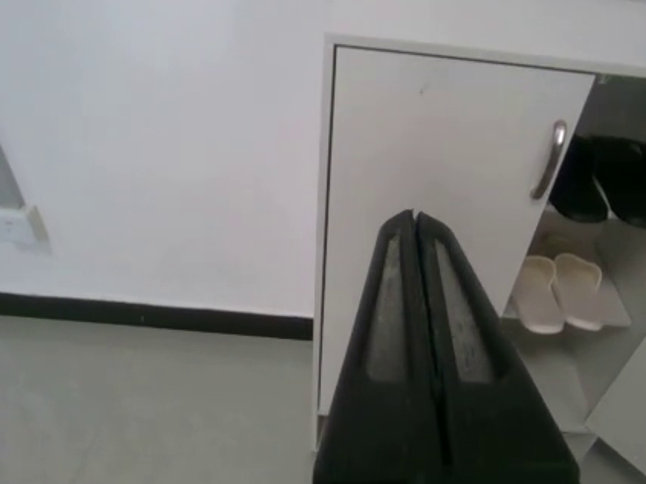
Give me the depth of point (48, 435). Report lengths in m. I'd estimate 0.93 metres.
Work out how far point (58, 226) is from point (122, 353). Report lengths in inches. Best guess: 11 inches.
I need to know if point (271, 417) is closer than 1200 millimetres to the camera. Yes.
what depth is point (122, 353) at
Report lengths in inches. 41 inches.
